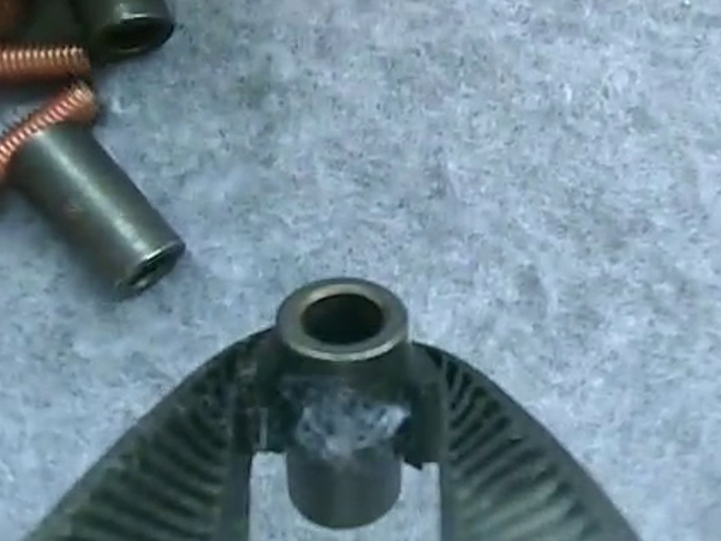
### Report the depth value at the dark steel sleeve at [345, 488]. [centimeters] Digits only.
11.3

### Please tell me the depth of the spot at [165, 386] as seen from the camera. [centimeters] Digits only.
16.5

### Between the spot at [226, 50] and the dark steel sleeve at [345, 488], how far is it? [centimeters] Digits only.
10.1

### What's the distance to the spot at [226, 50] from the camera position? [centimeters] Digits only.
16.9

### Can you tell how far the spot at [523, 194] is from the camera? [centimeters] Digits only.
15.9

